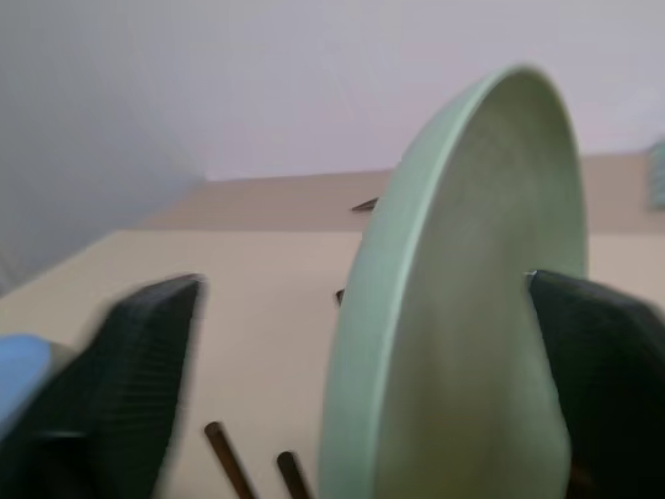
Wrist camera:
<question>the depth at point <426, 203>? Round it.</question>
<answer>9 cm</answer>
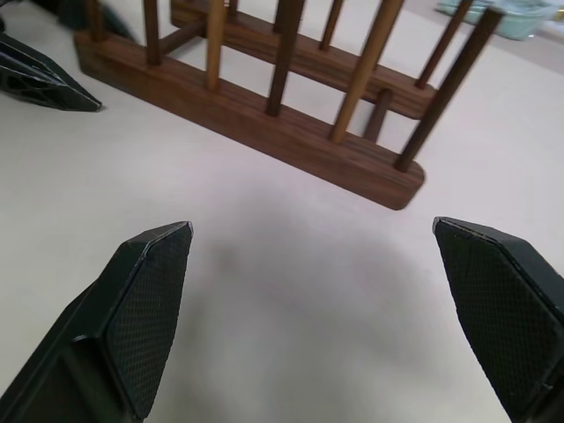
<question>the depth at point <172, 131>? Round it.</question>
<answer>19 cm</answer>
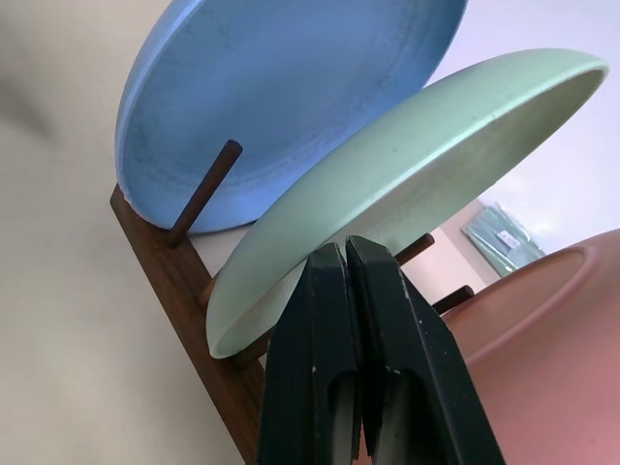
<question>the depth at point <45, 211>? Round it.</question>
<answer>20 cm</answer>
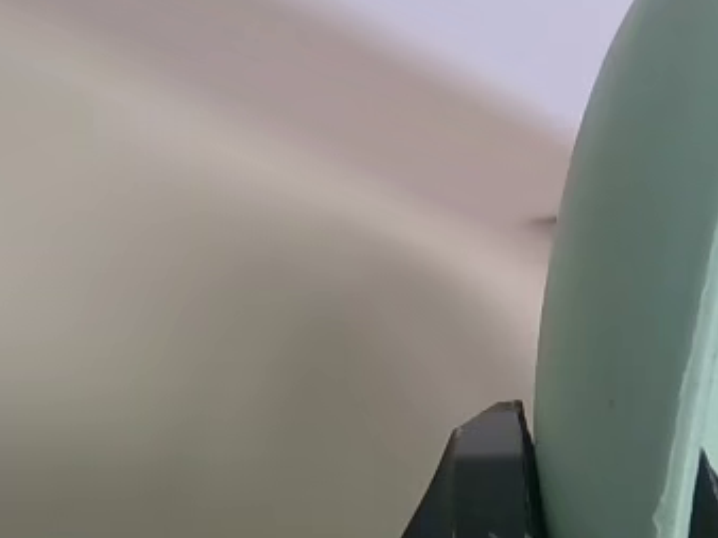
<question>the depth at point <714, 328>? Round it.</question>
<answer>6 cm</answer>
